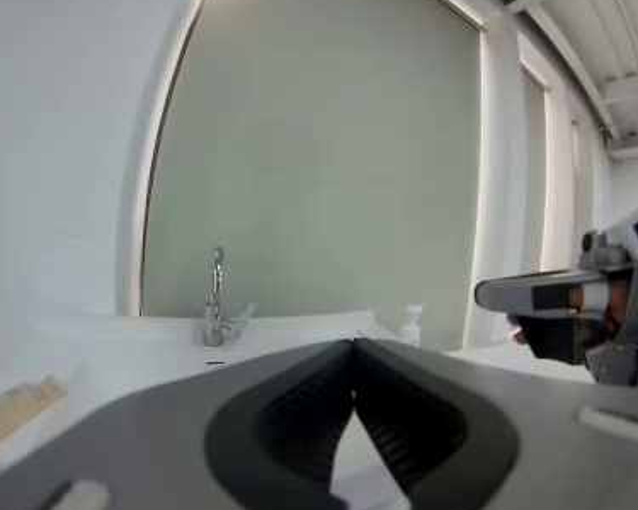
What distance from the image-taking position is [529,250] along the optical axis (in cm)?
160.2

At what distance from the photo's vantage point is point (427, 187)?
1079 millimetres

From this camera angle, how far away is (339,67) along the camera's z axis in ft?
2.72

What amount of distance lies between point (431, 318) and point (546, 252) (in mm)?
1481

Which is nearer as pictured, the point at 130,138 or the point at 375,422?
the point at 375,422

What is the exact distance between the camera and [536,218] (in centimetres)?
159.9

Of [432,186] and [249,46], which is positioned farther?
[432,186]

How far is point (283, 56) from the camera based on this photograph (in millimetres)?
749

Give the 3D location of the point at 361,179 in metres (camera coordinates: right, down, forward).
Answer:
(0.161, -0.288, 0.937)

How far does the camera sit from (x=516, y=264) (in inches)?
48.25

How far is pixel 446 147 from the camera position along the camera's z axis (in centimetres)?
109.9

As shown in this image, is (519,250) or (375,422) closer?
(375,422)

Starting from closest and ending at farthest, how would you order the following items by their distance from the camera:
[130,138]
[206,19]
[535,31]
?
[130,138] < [206,19] < [535,31]

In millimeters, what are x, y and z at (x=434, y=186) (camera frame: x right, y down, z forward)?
(541, -317, 1096)

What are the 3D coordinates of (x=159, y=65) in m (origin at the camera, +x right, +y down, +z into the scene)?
(-0.455, -0.502, 0.536)

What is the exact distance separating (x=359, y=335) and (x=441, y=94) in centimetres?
119.0

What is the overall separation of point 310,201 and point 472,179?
945 mm

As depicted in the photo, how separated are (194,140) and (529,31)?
2.33m

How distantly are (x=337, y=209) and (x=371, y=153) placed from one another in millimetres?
272

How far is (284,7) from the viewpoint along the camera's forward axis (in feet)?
2.33

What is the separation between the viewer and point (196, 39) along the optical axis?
639mm

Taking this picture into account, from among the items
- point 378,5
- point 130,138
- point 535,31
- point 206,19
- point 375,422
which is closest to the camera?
point 375,422

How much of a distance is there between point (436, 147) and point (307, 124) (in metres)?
0.66
